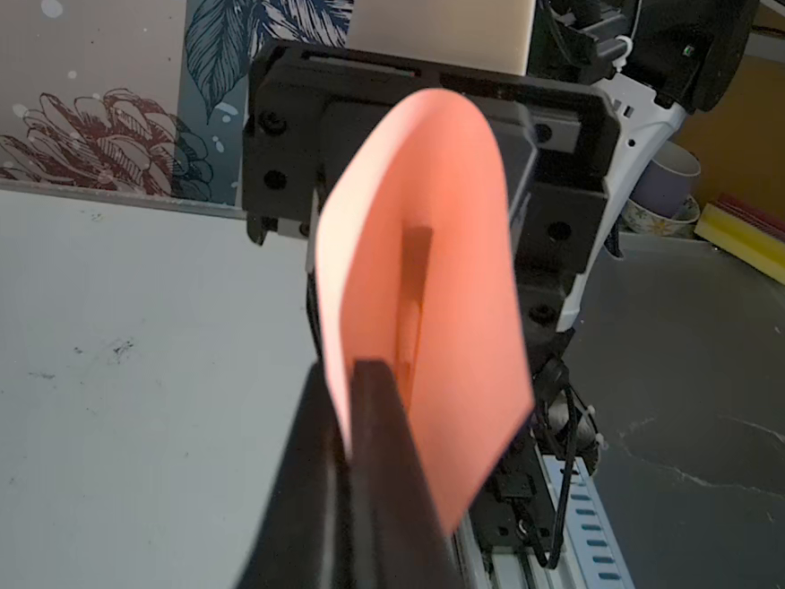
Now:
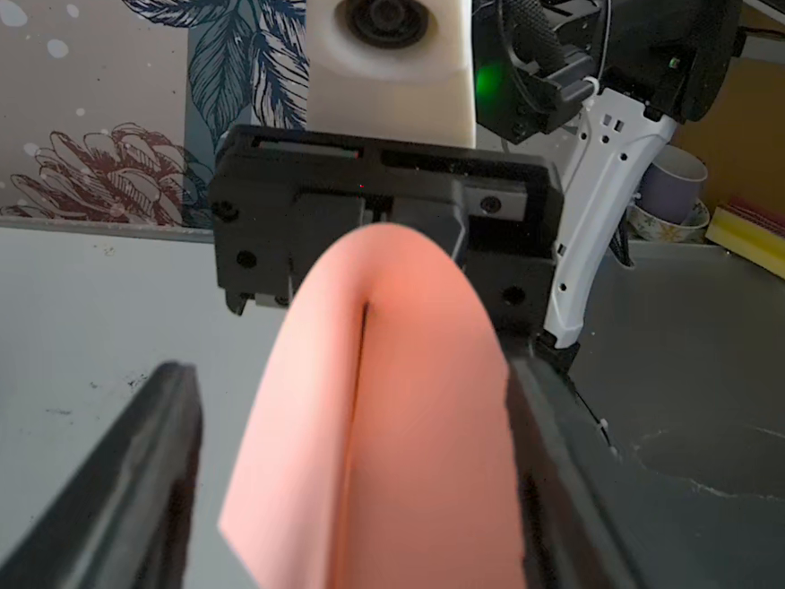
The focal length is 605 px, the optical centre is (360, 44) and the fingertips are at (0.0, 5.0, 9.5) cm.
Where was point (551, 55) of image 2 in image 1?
[588, 7]
